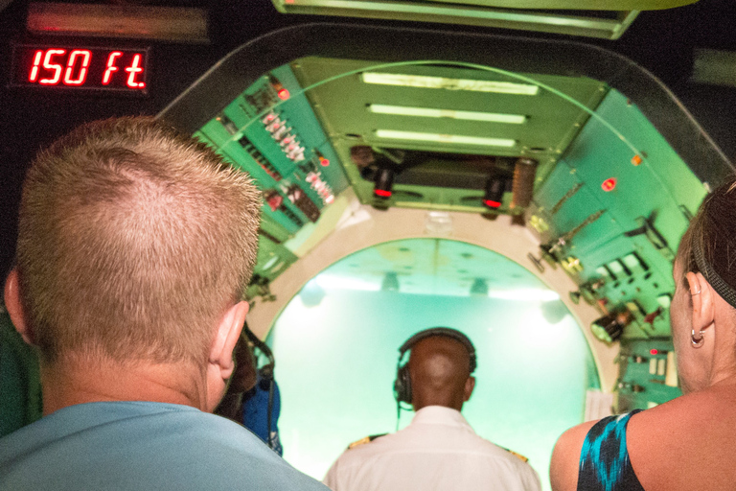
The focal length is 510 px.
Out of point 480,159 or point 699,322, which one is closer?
point 699,322

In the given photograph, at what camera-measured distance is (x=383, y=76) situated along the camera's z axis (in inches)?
104

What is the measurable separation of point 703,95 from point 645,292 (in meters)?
2.24

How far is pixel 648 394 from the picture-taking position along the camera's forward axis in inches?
154

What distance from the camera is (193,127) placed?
197 cm

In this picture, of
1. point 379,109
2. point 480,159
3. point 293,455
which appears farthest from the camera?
point 293,455

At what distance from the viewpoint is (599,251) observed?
393 cm

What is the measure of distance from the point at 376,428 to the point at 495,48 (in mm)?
4058

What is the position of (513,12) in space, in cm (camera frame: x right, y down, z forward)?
(50, -81, 177)

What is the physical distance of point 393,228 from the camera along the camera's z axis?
4.77m

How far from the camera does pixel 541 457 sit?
482 cm

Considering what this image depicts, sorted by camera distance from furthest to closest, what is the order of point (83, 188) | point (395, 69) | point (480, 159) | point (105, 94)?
point (480, 159) → point (395, 69) → point (105, 94) → point (83, 188)

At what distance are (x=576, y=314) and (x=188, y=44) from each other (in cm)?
400

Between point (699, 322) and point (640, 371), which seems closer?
point (699, 322)

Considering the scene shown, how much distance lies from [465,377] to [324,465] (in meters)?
2.91

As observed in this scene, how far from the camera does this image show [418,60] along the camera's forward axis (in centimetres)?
194

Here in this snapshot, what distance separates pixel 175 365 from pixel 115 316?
112 mm

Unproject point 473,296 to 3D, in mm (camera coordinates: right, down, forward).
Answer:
(1094, 530, 5285)

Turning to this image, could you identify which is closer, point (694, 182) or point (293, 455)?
point (694, 182)

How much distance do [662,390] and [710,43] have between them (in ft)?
8.74

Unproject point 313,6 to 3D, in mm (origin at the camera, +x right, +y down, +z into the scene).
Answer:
(-192, -849, 1816)

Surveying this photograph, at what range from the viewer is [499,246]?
4676 mm

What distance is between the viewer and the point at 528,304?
16.8 ft
